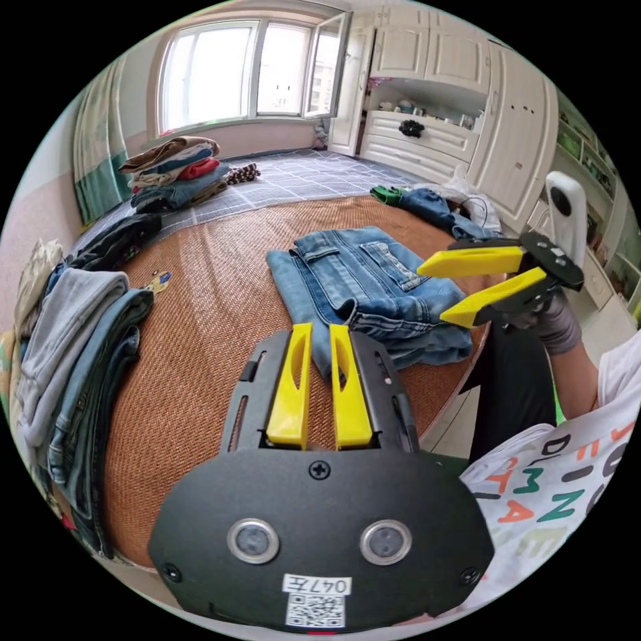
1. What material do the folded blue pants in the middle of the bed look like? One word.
Denim
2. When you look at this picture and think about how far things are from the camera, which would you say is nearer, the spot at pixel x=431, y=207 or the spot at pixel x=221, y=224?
The spot at pixel x=221, y=224
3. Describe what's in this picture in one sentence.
A fisheye view of a bedroom where a person with a yellow-fingered gripper is beside a bed holding folded jeans and stacks of clothes, with another yellow-fingered gripper in the foreground.
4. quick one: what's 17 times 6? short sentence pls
17 times 6 is 102.
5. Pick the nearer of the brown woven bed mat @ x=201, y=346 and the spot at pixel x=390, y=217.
The brown woven bed mat @ x=201, y=346
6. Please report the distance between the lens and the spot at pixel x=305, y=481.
4.3 centimetres
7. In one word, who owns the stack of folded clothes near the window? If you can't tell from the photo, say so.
Unknown
